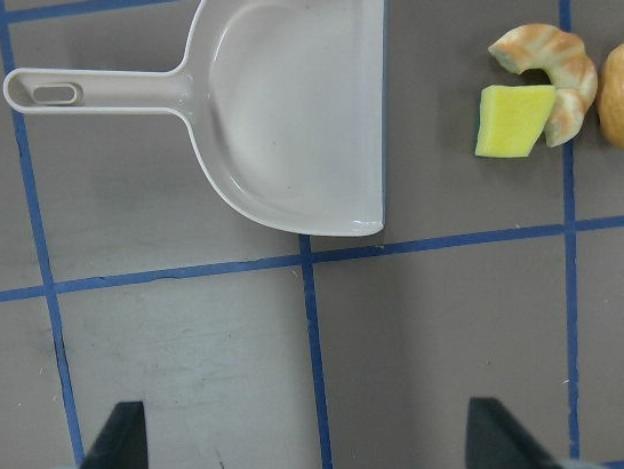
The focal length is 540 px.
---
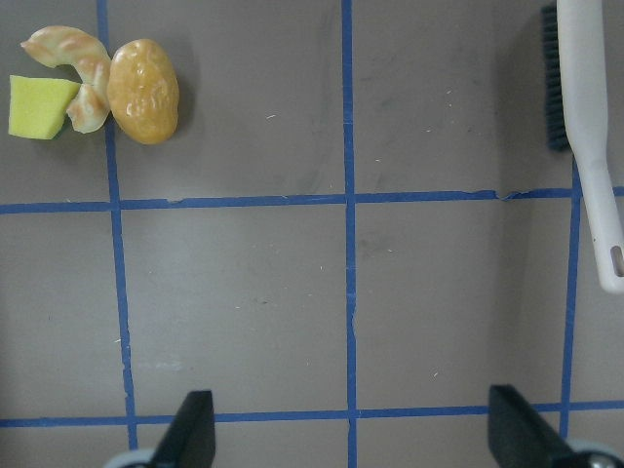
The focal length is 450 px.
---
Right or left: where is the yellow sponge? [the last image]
Left.
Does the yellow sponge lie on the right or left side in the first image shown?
Right.
